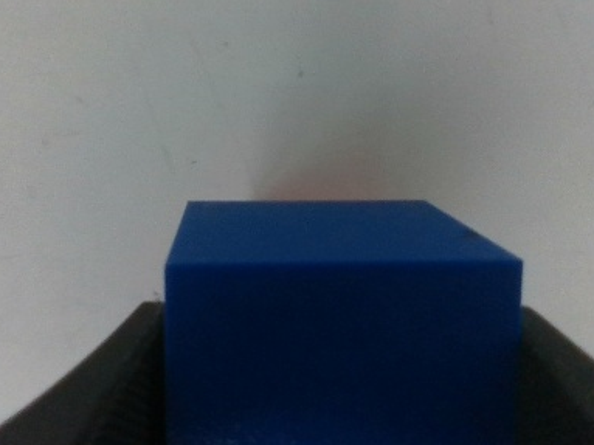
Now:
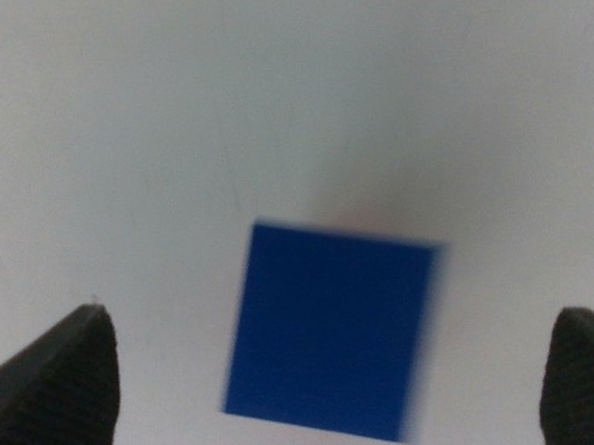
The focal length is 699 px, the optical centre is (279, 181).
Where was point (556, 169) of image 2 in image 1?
[557, 66]
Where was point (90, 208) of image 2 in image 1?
out of view
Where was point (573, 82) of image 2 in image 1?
out of view
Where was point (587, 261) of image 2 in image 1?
out of view
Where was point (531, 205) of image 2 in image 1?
[531, 112]
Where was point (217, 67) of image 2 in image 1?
out of view
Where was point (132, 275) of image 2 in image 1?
[44, 248]
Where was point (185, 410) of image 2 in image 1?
hidden
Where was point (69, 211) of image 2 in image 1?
out of view
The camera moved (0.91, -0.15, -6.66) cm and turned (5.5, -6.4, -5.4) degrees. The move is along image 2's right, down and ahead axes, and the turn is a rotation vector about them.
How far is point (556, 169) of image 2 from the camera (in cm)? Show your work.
Same point in image 1: (557, 66)
Lens distortion: small
With the camera's turn undone = (557, 66) rotated by (-5.5, 6.4, 5.4) degrees = (656, 161)
Disparity in x = 656 - 556 = 100 px
Pixels from centre = 656 - 279 = 377 px
Depth = (focal length * move right - pixels from centre * move ahead) / disparity = (699 * 0.91 - 377 * (-6.66)) / 100 = (636.09 - (-2510.82)) / 100 = 3146.91 / 100 = 31.5 cm
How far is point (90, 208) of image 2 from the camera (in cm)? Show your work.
Same point in image 1: out of view, so can't triangulate
Estimated depth ~ 32.1 cm
